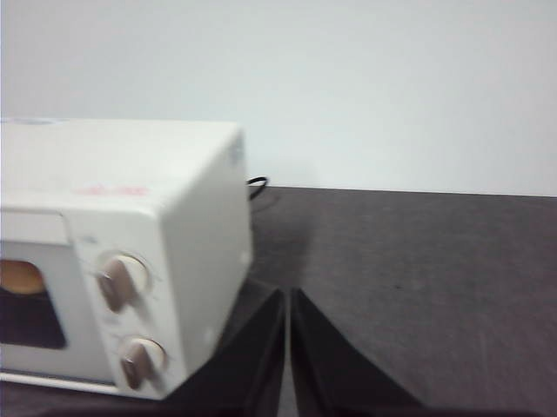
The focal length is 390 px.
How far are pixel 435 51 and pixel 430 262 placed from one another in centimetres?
33.7

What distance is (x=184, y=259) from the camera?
282 mm

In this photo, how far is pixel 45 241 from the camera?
261mm

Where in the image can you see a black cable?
[263, 181]

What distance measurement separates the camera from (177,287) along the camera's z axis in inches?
10.69

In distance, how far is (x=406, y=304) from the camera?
0.46 m

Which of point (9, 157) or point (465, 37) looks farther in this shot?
point (465, 37)

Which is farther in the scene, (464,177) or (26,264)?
(464,177)

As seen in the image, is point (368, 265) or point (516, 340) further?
point (368, 265)

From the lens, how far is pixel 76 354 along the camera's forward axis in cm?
31.7

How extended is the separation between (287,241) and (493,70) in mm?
422

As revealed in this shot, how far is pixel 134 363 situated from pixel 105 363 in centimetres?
5.2

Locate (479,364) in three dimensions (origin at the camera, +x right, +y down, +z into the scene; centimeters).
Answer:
(18.6, 15.2, 37.9)

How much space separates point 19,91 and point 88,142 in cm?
54.2

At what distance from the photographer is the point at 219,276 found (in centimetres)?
36.4

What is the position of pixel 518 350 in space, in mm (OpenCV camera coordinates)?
(232, 143, 393)

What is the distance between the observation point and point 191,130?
0.39 metres

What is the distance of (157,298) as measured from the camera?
0.27 metres
